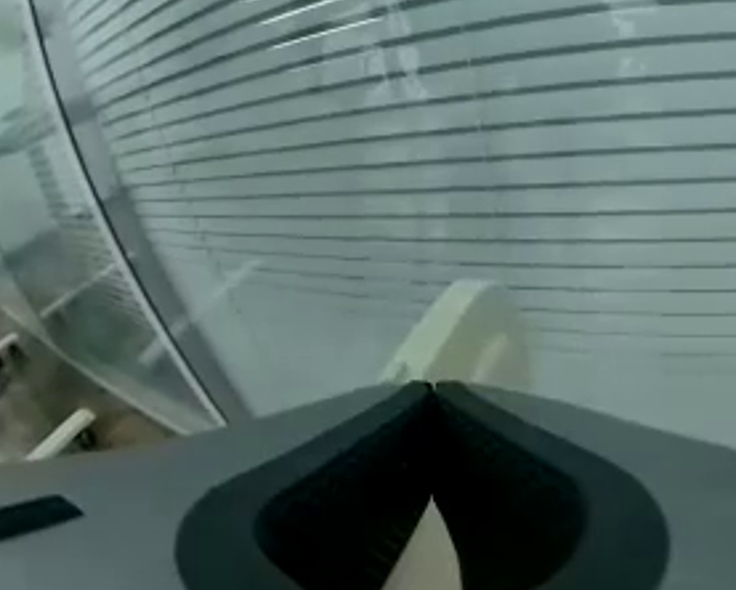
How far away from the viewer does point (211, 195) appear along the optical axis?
427 mm

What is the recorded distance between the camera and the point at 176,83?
1.137 ft

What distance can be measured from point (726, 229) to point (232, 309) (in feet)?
1.819

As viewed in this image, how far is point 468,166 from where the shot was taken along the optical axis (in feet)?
0.831

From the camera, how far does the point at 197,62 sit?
1.033 ft

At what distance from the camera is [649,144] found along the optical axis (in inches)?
7.22

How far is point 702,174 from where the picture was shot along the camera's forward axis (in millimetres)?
177

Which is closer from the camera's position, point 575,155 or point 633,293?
point 575,155

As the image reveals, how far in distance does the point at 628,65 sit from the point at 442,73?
0.113 metres

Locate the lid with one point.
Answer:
(455, 333)

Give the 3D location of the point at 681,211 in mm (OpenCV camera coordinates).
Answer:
(193, -41, 199)

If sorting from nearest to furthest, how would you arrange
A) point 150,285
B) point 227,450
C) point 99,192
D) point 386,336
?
point 227,450 < point 386,336 < point 99,192 < point 150,285

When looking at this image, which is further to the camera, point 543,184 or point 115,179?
point 115,179

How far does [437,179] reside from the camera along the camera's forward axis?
0.897ft

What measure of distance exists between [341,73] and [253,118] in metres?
0.107

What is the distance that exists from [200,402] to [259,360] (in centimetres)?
23.4

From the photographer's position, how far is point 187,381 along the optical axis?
0.721 m

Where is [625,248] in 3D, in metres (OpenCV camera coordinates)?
(0.171, -0.023, 0.235)
